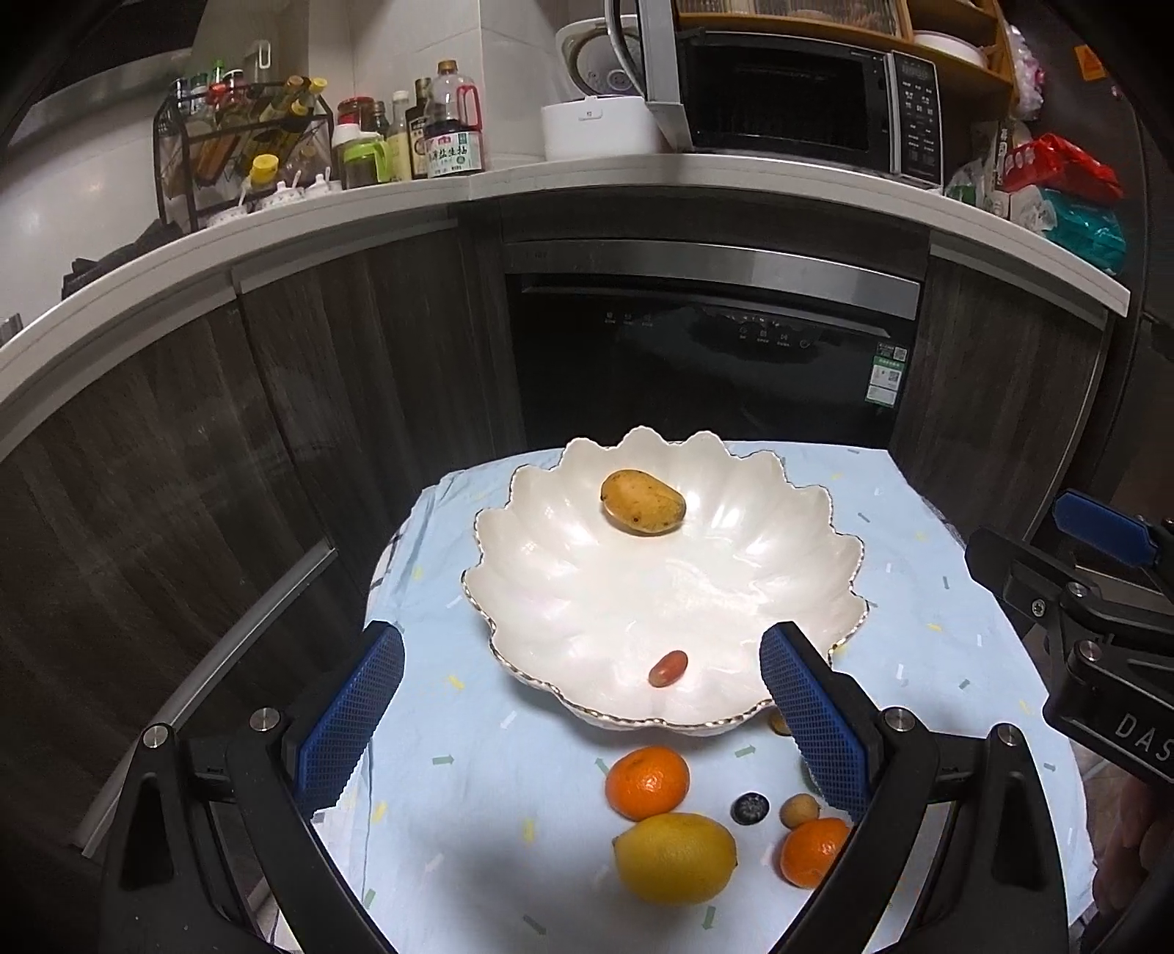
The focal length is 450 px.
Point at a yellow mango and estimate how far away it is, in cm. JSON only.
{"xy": [643, 501], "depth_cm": 37.4}
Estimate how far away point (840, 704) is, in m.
0.07
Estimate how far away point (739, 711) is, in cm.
23.7
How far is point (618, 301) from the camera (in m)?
0.58
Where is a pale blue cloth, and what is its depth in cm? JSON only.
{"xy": [470, 771], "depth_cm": 23.7}
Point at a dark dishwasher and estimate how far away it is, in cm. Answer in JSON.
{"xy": [712, 353], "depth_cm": 56.5}
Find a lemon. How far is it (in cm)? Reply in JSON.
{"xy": [676, 857], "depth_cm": 15.4}
